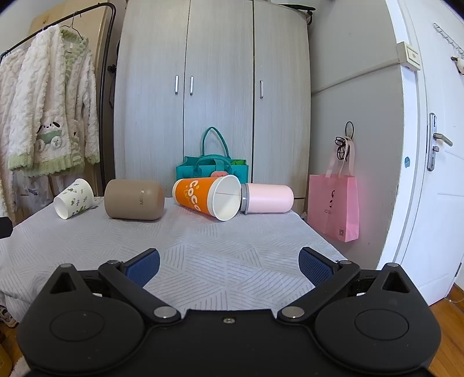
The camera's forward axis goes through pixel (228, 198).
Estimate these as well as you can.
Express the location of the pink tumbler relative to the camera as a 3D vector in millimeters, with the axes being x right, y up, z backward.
62, 7, -431

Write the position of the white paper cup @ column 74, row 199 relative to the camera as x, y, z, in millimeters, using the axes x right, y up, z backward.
-315, 5, -366

